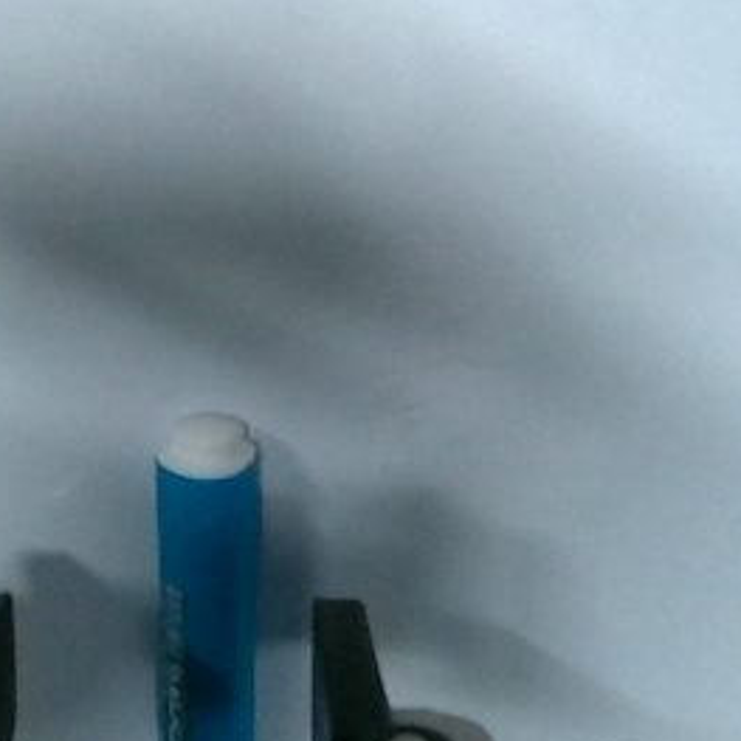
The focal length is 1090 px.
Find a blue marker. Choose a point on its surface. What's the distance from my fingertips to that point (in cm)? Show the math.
Where the fingertips would meet: at (168, 663), depth: about 16.4 cm
Blue marker: at (212, 457), depth: about 17.1 cm
Forward = object depth - fingertip depth = 17.1 - 16.4 = 0.7 cm
Right of the fingertips: about 0.6 cm
Down from the fingertips: about -3.0 cm
Distance = sqrt(forward^2 + right^2 + down^2) = sqrt(0.7^2 + 0.6^2 + (-3.0)^2) = 3.1 cm
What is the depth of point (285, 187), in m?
0.168
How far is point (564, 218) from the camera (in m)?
0.168
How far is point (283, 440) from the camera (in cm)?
17.7
